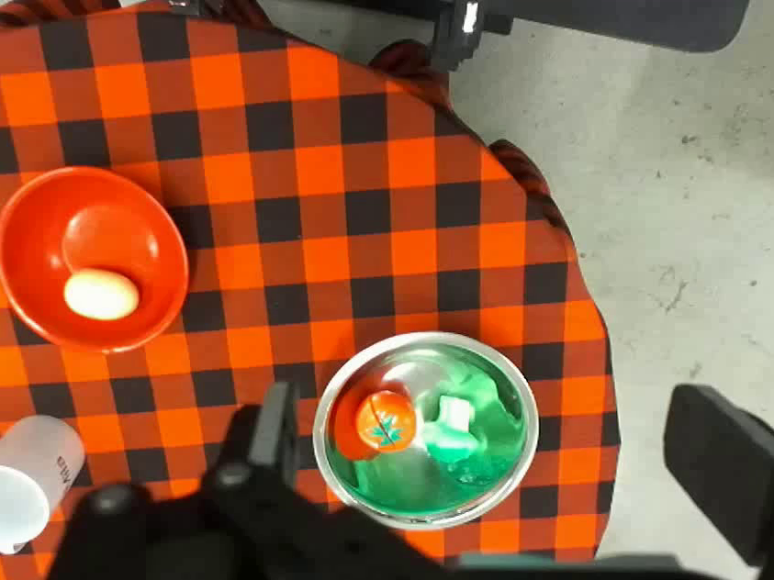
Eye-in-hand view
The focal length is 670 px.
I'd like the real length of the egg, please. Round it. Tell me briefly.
Roughly 0.06 m at its longest.
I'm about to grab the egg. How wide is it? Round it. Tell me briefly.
About 0.04 m.
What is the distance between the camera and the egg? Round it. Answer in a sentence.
The egg sits about 0.59 m away.
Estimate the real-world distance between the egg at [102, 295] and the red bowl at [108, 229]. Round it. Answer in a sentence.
That's roughly 0.07 m.
